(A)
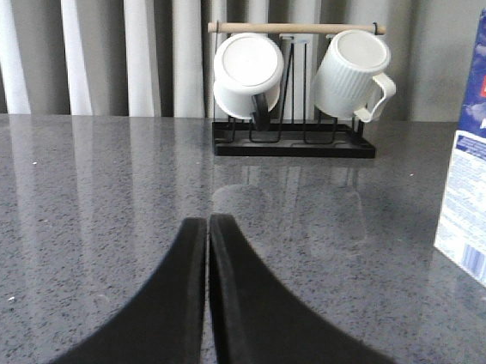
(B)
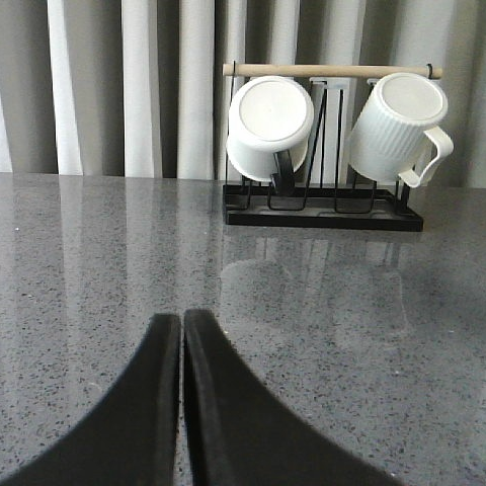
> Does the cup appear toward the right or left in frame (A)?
right
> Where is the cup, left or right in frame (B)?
right
